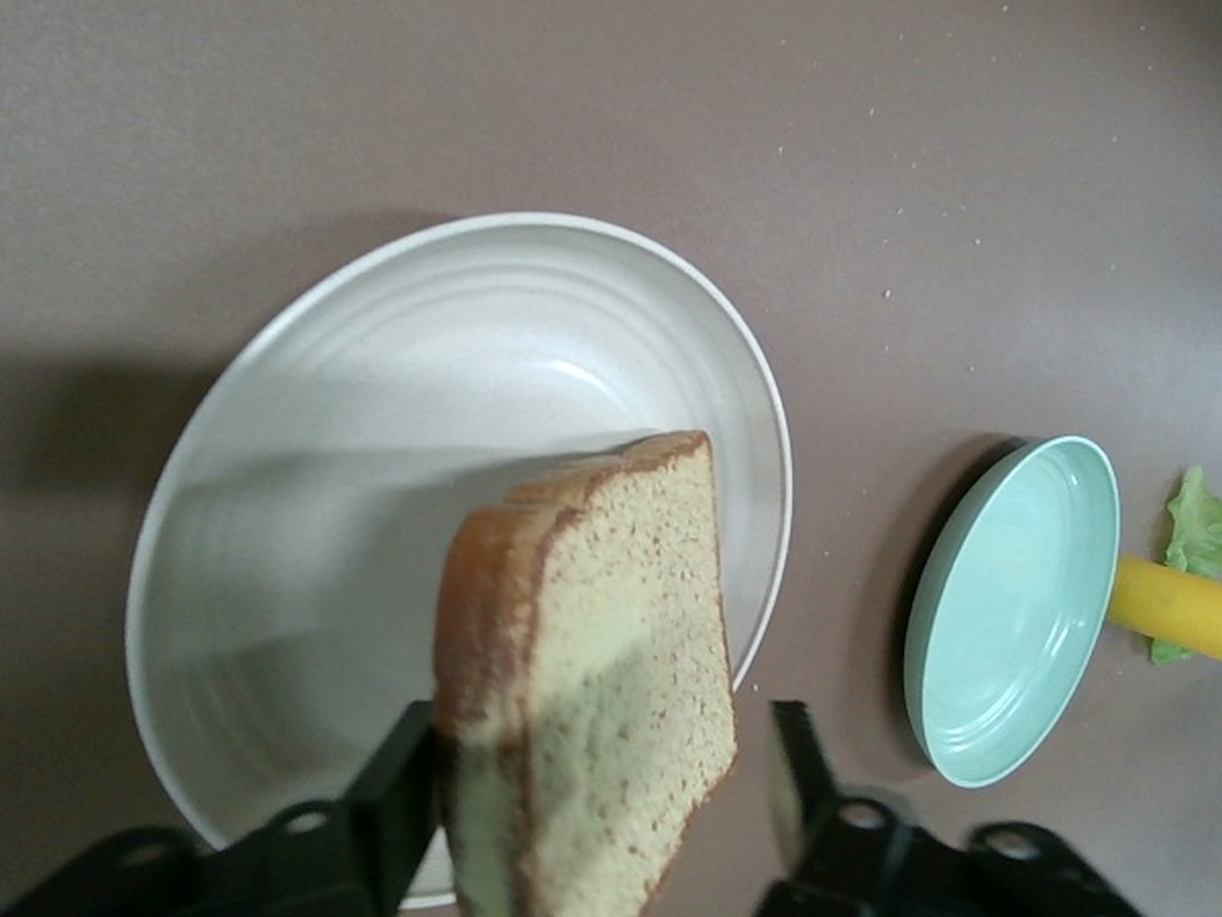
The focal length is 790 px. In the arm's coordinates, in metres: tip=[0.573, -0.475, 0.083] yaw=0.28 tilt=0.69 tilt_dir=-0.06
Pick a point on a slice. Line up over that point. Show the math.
Slice: at (593, 683)
Going straight down, the gripper lands at: (609, 735)
Gap right in the image: about -0.005 m
Gap up in the image: about 0.017 m
Image right, in the arm's axes = (cos(yaw), sin(yaw)) = (cos(0.28), sin(0.28)) = (0.961, 0.276)
Image up, in the arm's axes = (-sin(yaw), cos(yaw)) = (-0.276, 0.961)
Move = gap right * image right + gap up * image up = -0.005 * (0.961, 0.276) + 0.017 * (-0.276, 0.961) = (-0.009, 0.015) m
Goal = tip + move = (0.573, -0.475) + (-0.009, 0.015) = (0.564, -0.460) m
Length of the move = sqrt((-0.009)^2 + 0.015^2) = 0.017 m
Lined up before the move (within 0.02 m)? 0.017 < 0.02, so yes
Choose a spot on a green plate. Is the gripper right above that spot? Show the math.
Green plate: at (1013, 614)
Going straight down, the gripper lands at: (609, 735)
Gap right in the image: about 0.355 m
Gap up in the image: about -0.142 m, ignoring height (the point only appears above the landing spot because of the viewpoint)
Image right, in the arm's axes = (cos(yaw), sin(yaw)) = (cos(0.28), sin(0.28)) = (0.961, 0.276)
Image up, in the arm's axes = (-sin(yaw), cos(yaw)) = (-0.276, 0.961)
Move = gap right * image right + gap up * image up = 0.355 * (0.961, 0.276) + (-0.142) * (-0.276, 0.961) = (0.380, -0.038) m
Goal = tip + move = (0.573, -0.475) + (0.380, -0.038) = (0.953, -0.513) m
Length of the move = sqrt(0.380^2 + (-0.038)^2) = 0.382 m
Lined up (within 0.02 m)? 0.382 >= 0.02, so no
